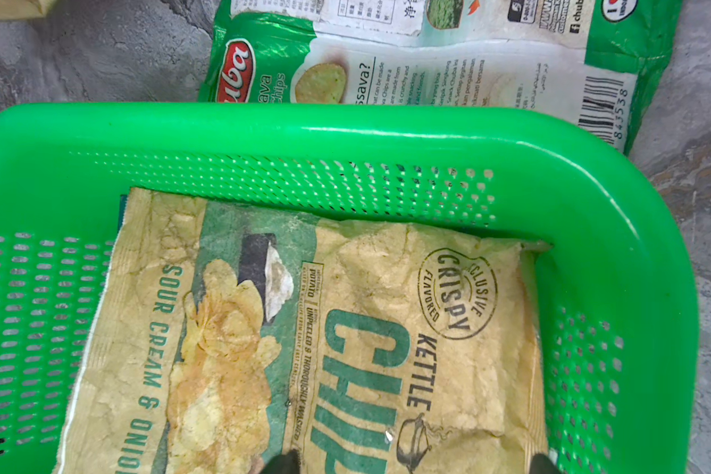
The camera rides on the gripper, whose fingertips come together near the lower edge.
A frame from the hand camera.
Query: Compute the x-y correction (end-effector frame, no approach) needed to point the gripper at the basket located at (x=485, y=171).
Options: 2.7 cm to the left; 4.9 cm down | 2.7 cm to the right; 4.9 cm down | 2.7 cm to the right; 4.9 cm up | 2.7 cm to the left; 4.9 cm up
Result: 2.7 cm to the right; 4.9 cm up
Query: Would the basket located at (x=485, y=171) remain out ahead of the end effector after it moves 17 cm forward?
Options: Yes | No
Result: No
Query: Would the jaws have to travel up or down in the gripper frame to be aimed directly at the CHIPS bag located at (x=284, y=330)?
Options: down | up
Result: down
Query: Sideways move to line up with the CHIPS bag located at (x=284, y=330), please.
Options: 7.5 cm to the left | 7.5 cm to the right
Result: 7.5 cm to the left
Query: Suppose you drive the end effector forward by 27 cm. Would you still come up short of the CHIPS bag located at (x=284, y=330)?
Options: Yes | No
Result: No
